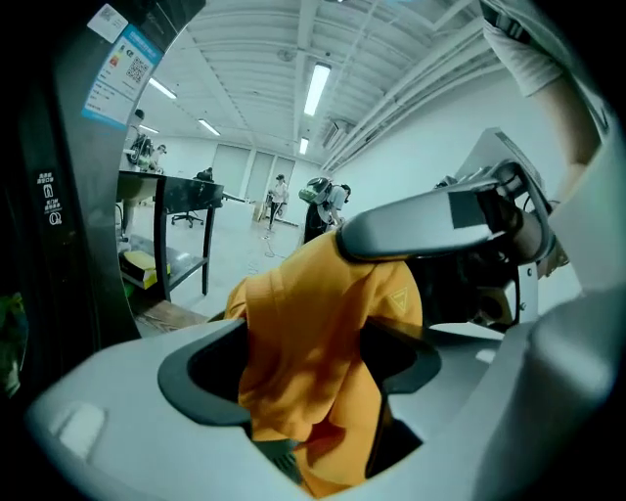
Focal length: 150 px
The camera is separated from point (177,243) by 1.649 meters.
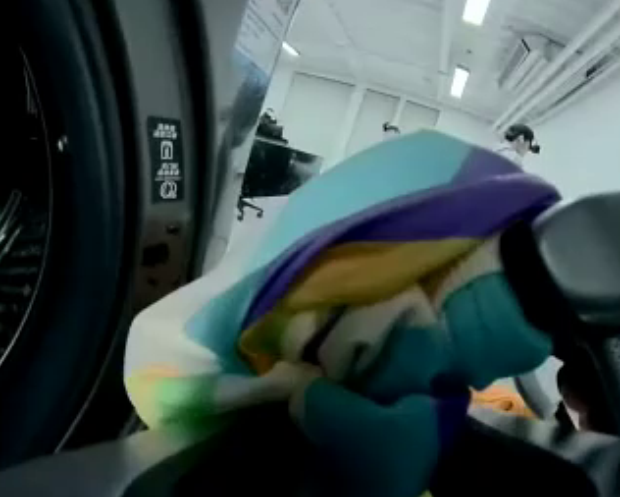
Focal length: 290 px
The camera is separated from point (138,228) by 0.186 meters.
